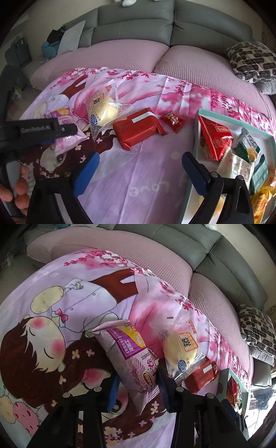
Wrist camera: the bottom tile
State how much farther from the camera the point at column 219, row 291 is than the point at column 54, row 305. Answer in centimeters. Something like 38.6 centimetres.
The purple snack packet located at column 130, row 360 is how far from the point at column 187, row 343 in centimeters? About 9.2 centimetres.
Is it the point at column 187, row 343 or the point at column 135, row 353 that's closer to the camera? That's the point at column 135, row 353.
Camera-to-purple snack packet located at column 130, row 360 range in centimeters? Around 9.5 centimetres.
